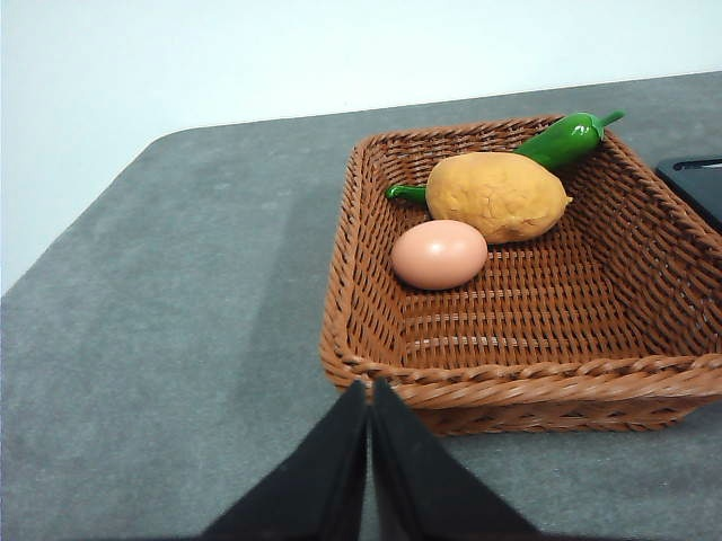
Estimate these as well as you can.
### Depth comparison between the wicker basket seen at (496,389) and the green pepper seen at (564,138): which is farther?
the green pepper

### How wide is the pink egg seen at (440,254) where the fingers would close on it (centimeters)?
5.9 cm

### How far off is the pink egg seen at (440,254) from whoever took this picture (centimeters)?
30.4 cm

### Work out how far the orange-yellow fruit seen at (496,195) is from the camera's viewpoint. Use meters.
0.328 m

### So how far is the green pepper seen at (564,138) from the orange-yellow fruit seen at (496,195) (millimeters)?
87 mm

